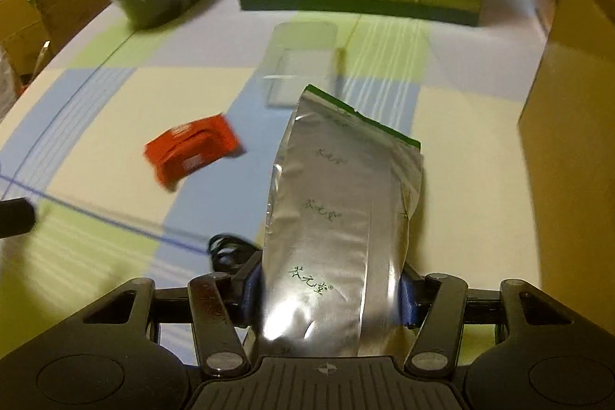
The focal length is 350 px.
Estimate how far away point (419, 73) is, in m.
0.283
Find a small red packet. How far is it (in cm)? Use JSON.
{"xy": [193, 145], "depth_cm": 22.8}
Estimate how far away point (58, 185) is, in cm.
23.9
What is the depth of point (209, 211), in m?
0.217
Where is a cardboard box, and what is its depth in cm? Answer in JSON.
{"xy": [614, 168], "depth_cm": 10.8}
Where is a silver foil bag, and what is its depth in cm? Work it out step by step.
Location: (346, 176)
Edge pixels: (266, 218), (408, 238)
Size in the image = √((408 - 266)² + (238 - 218)²) = 143 px
True size ≈ 5.1 cm
Depth = focal length · true size / size in the image = 350 · 5.1 / 143 = 12.5 cm
